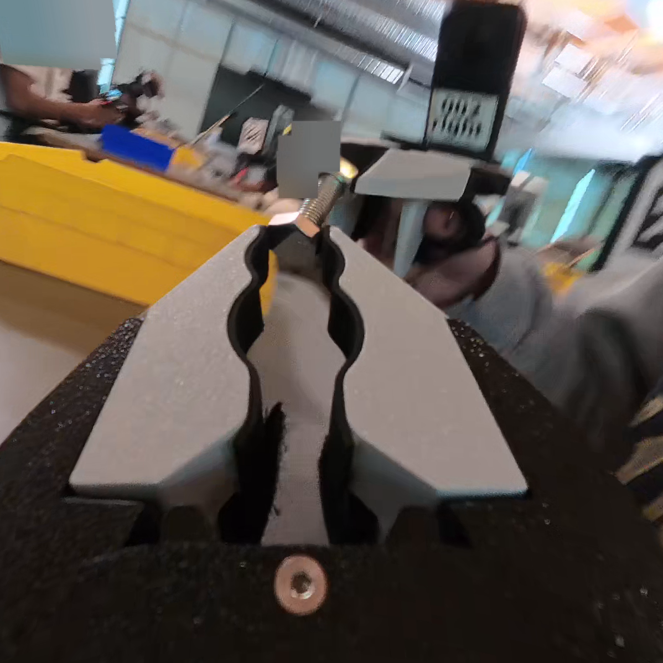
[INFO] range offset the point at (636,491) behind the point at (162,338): 0.206m
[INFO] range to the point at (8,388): 0.245m
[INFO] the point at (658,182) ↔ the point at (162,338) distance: 1.123m
